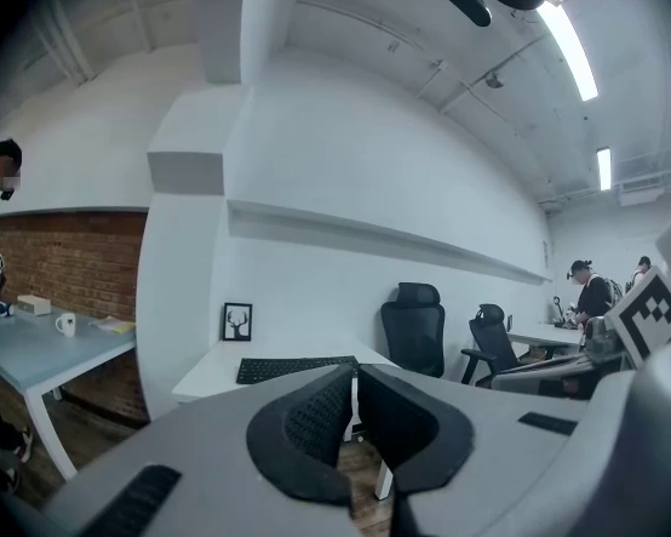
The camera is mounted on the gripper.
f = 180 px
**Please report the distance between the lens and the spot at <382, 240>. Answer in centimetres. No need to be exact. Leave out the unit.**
129

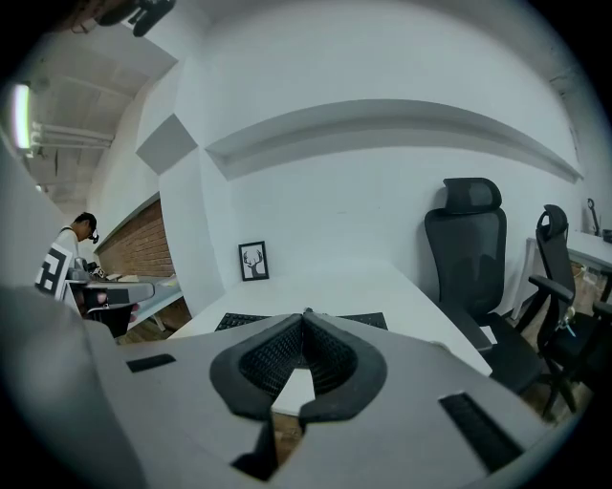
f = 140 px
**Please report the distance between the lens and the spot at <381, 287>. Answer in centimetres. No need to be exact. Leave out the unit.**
48

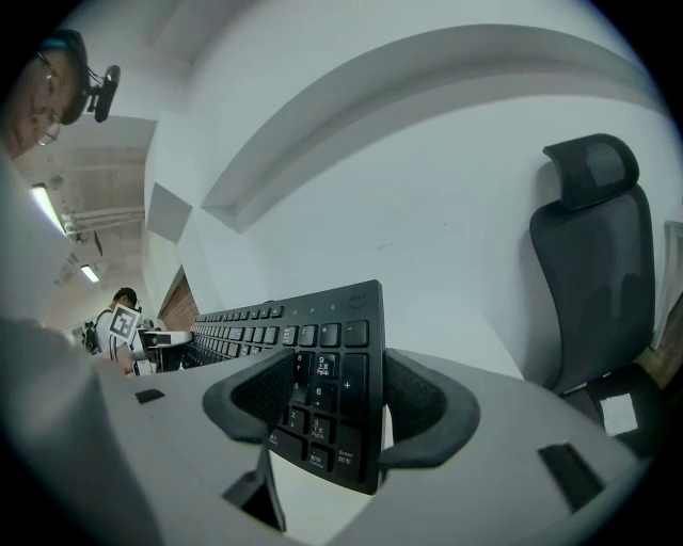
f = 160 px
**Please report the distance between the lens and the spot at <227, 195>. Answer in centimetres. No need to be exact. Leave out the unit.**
58

